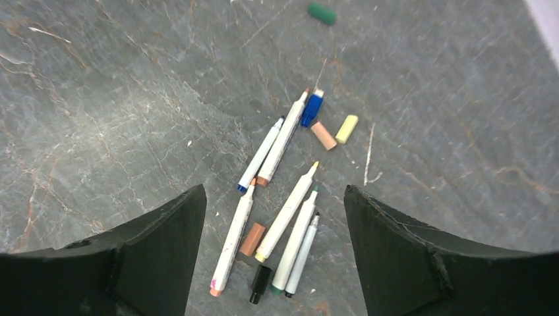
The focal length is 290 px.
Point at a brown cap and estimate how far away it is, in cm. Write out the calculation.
Pixel: (249, 246)
Edges: (245, 254), (260, 224)
Size in the image = √((260 - 245)² + (254 - 224)²) = 34 px
Actual size ≈ 3.1 cm
Depth = focal length · actual size / size in the image = 290 · 3.1 / 34 = 26.4 cm
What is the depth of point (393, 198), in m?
0.313
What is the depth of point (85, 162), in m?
0.252
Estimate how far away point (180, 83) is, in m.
0.275
